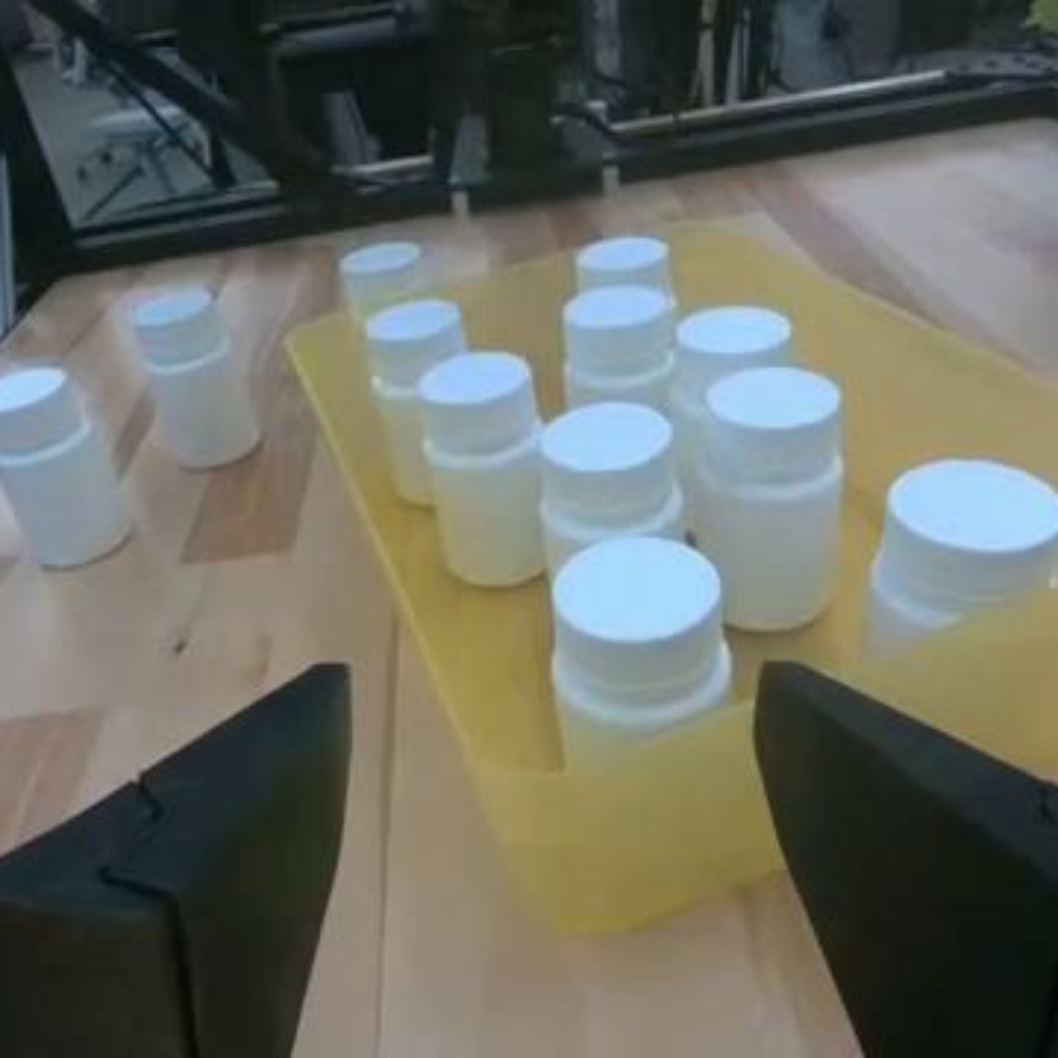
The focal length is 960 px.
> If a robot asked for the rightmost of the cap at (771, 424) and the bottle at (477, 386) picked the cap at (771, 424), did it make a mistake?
no
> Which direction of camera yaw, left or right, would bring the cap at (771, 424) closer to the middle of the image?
right
